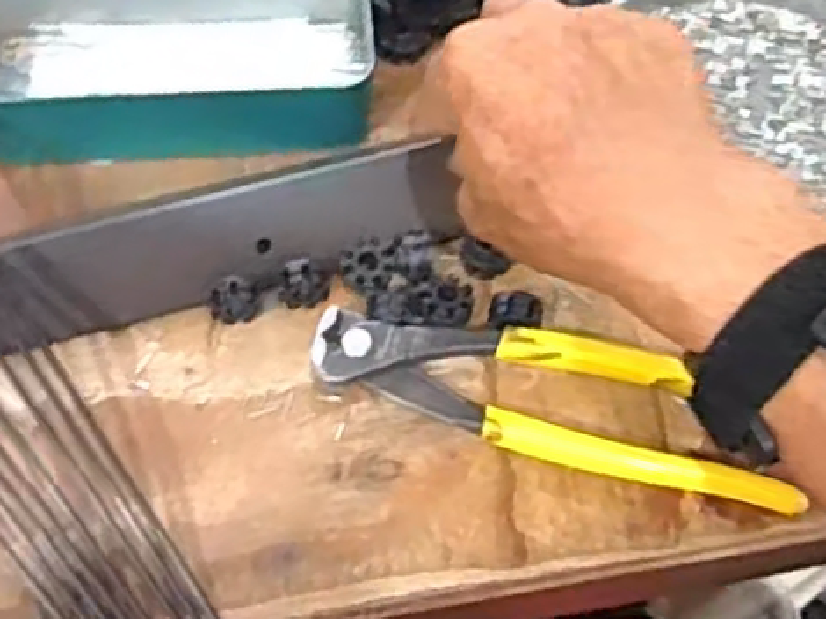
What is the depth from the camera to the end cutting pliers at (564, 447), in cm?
37.1
